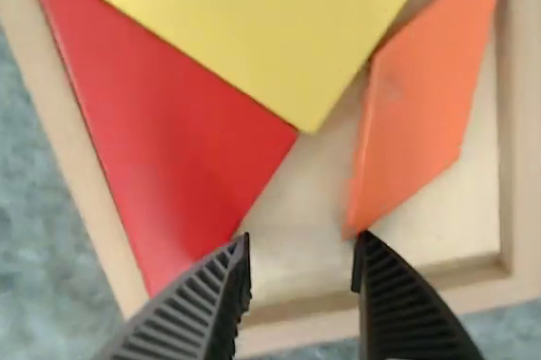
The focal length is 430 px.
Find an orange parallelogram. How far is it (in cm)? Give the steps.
Location: (419, 108)
Edge pixels: (367, 85), (471, 111)
Apparent span = sqrt((471 - 367)^2 + (111 - 85)^2) = 107 px
Actual span ≈ 2.7 cm
Distance from the camera = focal length * actual span / apparent span = 430 * 2.7 / 107 = 10.9 cm
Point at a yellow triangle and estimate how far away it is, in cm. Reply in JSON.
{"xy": [259, 32], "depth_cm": 9.2}
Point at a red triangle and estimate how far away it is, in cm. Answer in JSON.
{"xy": [164, 147], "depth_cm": 10.2}
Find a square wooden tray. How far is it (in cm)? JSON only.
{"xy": [524, 156], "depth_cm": 10.9}
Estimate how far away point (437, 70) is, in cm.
10.0
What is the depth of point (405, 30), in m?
0.096
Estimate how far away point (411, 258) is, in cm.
12.5
